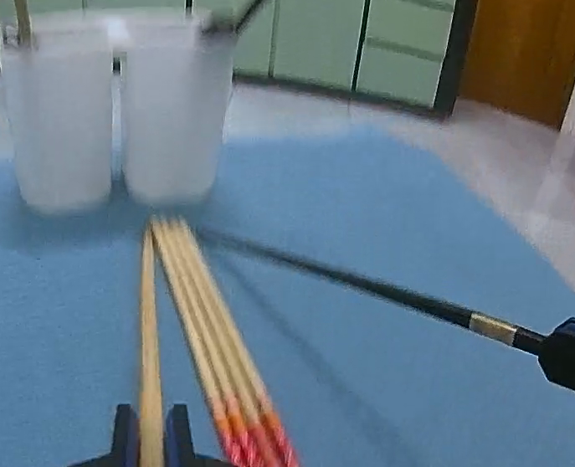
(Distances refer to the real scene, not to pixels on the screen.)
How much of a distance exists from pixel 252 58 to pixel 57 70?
1.999 m

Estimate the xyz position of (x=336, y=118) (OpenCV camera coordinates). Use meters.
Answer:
(0.206, -0.456, 2.026)

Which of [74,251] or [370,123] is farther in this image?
[370,123]

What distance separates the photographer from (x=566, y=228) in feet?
5.535

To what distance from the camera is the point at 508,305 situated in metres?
0.333

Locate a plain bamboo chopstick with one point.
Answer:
(150, 336)

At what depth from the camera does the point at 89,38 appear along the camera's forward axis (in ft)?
0.877

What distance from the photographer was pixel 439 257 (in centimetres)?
36.3

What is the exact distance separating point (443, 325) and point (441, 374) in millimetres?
40

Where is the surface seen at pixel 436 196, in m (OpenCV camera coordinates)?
(0.133, -0.035, 0.444)

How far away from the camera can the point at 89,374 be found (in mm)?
223

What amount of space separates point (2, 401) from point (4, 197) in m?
0.187

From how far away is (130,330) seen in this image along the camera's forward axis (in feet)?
0.828

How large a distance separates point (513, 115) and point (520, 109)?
0.097 m

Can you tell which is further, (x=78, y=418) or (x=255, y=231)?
(x=255, y=231)

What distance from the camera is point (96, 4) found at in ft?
6.573

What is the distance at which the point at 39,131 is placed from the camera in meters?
0.287

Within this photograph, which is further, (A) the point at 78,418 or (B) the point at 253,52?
(B) the point at 253,52
